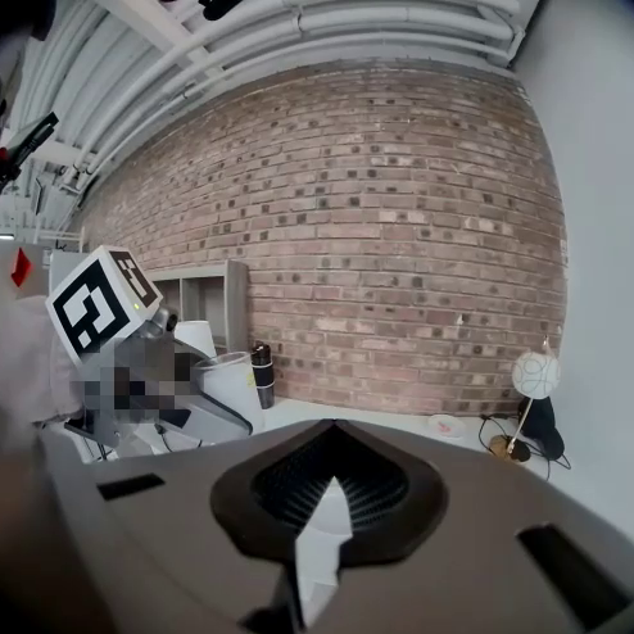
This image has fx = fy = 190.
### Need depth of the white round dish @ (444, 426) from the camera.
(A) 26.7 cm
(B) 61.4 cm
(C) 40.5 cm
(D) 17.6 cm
(B)

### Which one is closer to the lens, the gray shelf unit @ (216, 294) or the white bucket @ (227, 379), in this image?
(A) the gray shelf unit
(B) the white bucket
(B)

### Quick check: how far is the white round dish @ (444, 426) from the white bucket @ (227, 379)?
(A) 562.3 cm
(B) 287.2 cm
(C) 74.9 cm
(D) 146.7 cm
(C)

